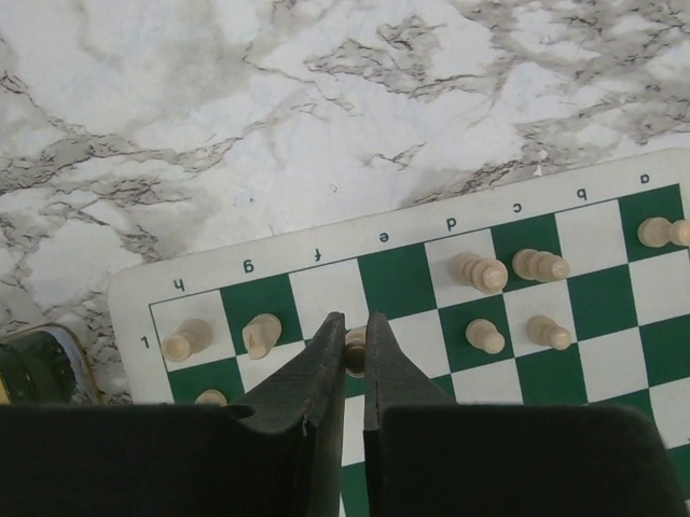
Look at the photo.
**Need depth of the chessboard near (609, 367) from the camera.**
253 millimeters

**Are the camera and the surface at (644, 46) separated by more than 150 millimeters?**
Yes

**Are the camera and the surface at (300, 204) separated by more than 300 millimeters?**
No

